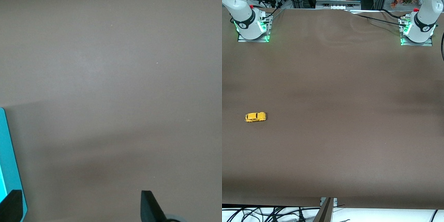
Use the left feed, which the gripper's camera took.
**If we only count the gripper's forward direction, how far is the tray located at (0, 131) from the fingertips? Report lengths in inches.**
12 in

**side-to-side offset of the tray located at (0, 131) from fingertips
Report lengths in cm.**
left 21 cm

